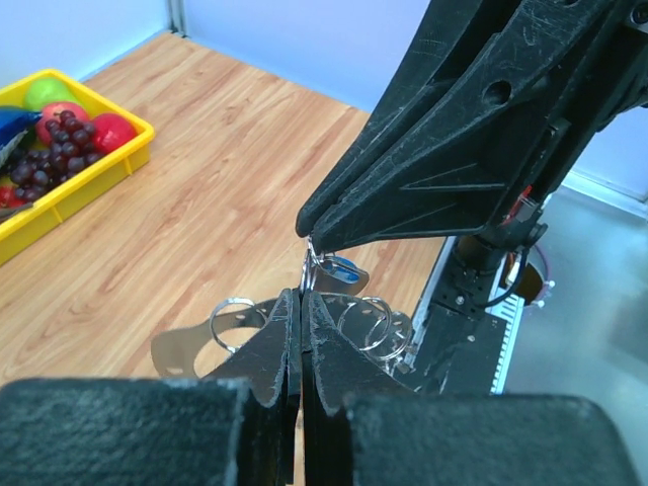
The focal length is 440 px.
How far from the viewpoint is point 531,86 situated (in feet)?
0.45

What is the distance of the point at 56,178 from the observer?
575 millimetres

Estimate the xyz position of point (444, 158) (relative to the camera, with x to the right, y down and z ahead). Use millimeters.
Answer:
(42, -30, 155)

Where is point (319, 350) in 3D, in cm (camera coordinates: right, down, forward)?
(-0.1, 2.3, 9.5)

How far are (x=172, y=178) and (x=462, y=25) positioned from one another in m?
0.59

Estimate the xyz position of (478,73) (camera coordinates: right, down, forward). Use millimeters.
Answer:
(49, -54, 142)

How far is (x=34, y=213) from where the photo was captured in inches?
20.79

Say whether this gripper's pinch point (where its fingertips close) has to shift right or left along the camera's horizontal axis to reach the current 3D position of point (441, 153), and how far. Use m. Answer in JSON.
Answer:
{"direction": "right", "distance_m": 0.048}

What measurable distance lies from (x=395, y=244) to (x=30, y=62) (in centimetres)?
66.9

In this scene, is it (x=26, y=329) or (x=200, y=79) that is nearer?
(x=26, y=329)

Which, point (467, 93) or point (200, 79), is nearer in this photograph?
point (467, 93)

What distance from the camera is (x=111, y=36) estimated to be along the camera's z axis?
0.83 meters

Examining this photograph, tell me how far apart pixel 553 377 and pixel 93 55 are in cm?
93.5

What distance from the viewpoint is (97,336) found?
0.51 metres

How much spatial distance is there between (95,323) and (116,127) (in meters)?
0.30

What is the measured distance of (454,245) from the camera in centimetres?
65.7

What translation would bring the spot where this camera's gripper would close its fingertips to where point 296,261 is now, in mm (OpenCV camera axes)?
(-31, 7, 462)

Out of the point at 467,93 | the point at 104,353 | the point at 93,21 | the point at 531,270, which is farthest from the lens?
the point at 93,21

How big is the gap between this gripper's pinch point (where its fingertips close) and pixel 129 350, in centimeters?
42.9

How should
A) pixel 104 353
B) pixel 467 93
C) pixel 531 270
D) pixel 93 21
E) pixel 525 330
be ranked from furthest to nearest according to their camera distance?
pixel 93 21
pixel 531 270
pixel 525 330
pixel 104 353
pixel 467 93

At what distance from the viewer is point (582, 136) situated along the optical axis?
0.530ft

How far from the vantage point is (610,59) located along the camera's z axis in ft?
0.47

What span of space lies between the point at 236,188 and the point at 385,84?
388 millimetres

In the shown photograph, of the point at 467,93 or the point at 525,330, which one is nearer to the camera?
the point at 467,93

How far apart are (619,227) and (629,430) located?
13.81 inches

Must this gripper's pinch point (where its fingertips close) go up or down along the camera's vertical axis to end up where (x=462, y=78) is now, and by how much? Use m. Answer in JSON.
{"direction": "up", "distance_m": 0.073}

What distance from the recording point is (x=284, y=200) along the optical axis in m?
0.68
